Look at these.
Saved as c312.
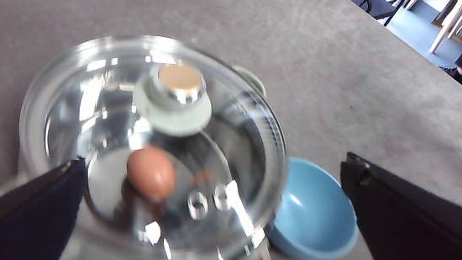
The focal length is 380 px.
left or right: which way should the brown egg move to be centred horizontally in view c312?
right
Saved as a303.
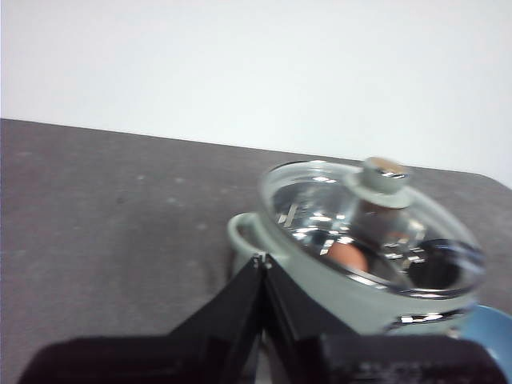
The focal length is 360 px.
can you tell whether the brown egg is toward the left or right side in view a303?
right
